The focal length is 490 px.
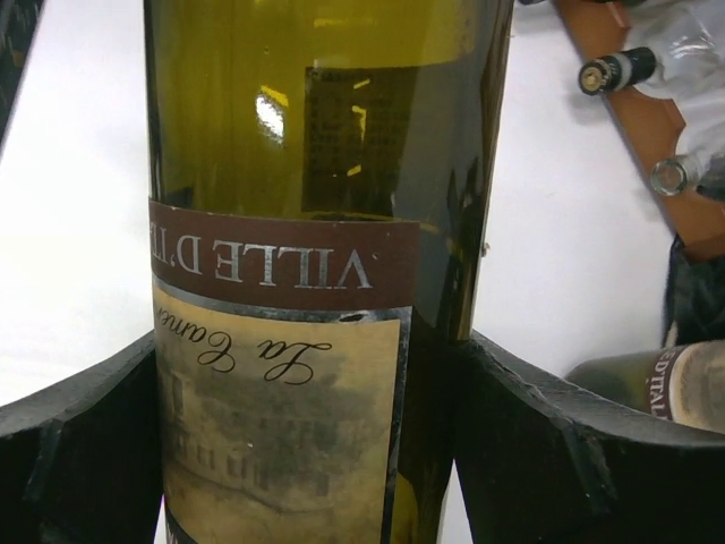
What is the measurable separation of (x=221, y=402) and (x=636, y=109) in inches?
18.29

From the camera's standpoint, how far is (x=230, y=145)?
0.078 metres

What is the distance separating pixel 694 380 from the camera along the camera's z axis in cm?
26.4

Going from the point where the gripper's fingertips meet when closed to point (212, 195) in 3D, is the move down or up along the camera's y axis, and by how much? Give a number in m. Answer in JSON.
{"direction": "up", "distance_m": 0.030}

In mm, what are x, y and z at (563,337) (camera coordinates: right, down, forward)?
(144, 47, 366)

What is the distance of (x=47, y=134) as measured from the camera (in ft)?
0.874

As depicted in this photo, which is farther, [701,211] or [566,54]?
[566,54]

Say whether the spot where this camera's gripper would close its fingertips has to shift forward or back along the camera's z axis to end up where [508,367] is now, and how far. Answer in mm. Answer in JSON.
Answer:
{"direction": "back", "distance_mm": 44}

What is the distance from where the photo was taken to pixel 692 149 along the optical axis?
16.70 inches

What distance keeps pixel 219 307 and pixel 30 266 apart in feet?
0.736

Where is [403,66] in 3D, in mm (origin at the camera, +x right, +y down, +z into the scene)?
(6, -33, 78)

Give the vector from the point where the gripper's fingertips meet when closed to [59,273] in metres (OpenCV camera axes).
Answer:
(-0.148, -0.016, 0.101)

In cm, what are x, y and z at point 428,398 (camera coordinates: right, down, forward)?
(1.2, 2.4, 9.4)

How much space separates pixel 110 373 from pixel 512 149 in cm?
36.7

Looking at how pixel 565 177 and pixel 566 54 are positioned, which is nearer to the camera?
pixel 565 177

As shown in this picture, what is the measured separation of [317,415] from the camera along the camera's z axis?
3.30 inches

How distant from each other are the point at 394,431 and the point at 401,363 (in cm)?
1.3

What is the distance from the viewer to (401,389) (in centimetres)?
8.9

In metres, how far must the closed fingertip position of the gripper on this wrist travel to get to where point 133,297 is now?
0.159

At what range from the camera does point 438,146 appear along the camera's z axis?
3.30 inches

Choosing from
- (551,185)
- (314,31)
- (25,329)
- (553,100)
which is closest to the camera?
(314,31)

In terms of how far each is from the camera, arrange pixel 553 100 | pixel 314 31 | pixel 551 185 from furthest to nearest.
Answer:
pixel 553 100 > pixel 551 185 > pixel 314 31

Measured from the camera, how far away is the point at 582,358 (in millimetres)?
367

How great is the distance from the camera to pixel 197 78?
0.078 m

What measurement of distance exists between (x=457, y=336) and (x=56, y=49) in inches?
12.30

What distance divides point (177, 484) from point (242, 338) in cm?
4.1
